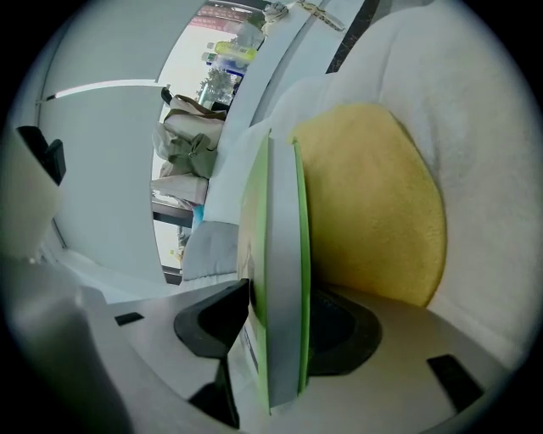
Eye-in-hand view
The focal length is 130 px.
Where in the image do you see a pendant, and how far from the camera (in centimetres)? not in this picture
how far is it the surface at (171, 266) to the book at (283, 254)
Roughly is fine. 174cm
